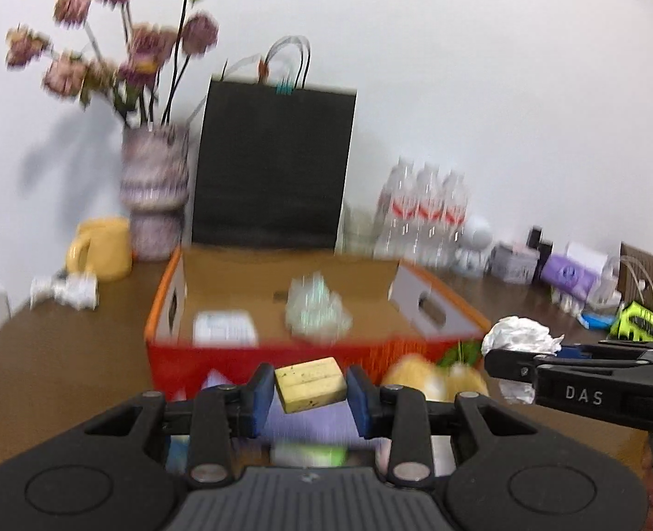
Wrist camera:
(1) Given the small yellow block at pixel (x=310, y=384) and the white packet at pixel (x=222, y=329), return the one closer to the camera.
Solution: the small yellow block
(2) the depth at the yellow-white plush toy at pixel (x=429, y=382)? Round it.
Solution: roughly 0.26 m
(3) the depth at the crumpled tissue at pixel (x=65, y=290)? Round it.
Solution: roughly 0.38 m
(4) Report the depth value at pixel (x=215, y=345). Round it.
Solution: roughly 0.25 m
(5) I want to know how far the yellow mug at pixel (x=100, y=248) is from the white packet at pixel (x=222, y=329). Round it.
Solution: roughly 0.30 m
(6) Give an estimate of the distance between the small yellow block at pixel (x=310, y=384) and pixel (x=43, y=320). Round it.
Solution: roughly 0.41 m
